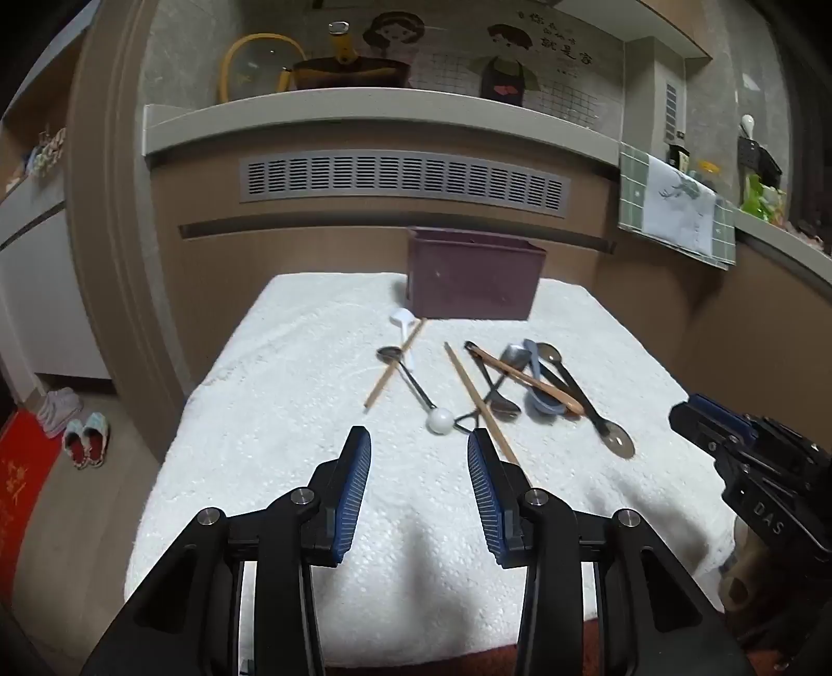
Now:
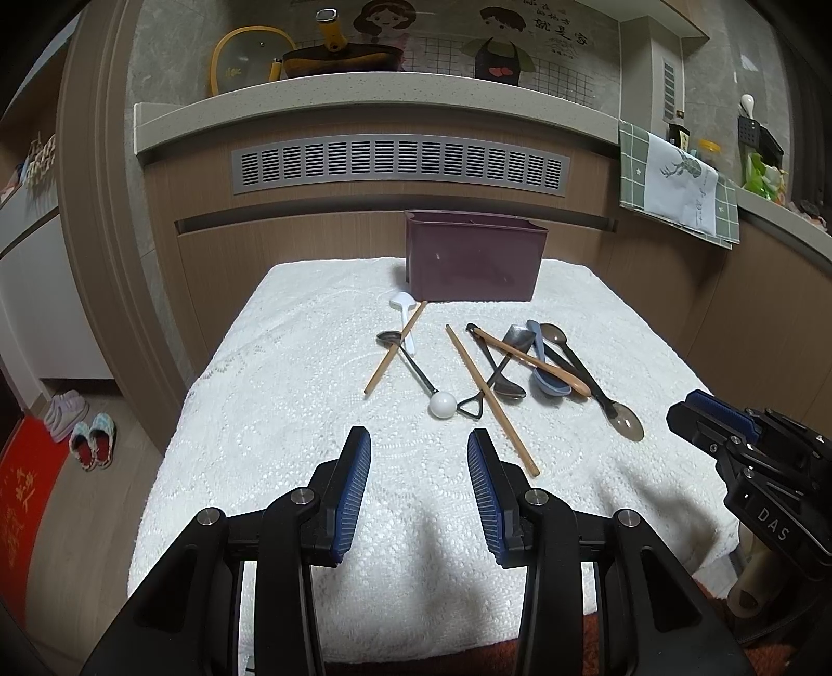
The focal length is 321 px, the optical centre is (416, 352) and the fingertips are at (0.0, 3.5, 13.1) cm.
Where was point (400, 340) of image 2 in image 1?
[400, 356]
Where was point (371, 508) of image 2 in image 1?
[370, 517]
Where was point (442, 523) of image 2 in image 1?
[438, 534]
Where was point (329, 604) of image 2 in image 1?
[327, 609]
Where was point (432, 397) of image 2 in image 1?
[430, 413]
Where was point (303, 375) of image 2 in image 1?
[304, 386]
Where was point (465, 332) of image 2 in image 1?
[463, 349]
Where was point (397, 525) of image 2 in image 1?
[394, 535]
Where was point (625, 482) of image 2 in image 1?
[615, 498]
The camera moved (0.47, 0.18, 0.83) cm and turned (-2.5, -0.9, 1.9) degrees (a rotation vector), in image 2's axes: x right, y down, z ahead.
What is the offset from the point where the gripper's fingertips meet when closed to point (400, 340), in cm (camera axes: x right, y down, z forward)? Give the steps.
Match in image 1: (400, 356)
Lens distortion: small
With the camera's turn undone = (400, 356) rotated by (2.5, 0.9, -1.9) degrees = (405, 342)
Parallax in x = 405 − 400 = 5 px, too small to triangulate
Depth by eye ≈ 33.6 cm
Right of the camera = (x − centre x) × depth ÷ focal length = (400 − 416) × 33.6 ÷ 321 = -1.7 cm
Down from the camera = (y − centre y) × depth ÷ focal length = (340 − 352) × 33.6 ÷ 321 = -1.3 cm
Offset = (right, down, depth) − fingertips = (-1.7, -1.3, 33.6) − (0.0, 3.5, 13.1) = (-1.7, -4.8, 20.5) cm
Between the fingers? no
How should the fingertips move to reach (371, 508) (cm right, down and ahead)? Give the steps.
Match in image 1: (370, 517)
Lens distortion: large, but it has little effect on this depth
With the camera's turn undone = (370, 517) rotated by (2.5, 0.9, -1.9) degrees = (381, 501)
Parallax in x = 381 − 371 = 10 px
Pixels from centre = 381 − 416 = -35 px
Depth = (focal length × move right − pixels from centre × move ahead) ÷ parallax = (321 × 0.47 − (-35) × 0.83) ÷ 10 = (150.87 − (-29.05)) ÷ 10 = 179.92 ÷ 10 = 18.0 cm
Right of the camera ≈ -2.8 cm
Down from the camera ≈ 9.7 cm
Offset = (right, down, depth) − fingertips = (-2.8, 9.7, 18.0) − (0.0, 3.5, 13.1) = (-2.8, 6.2, 4.9) cm
Between the fingers? no
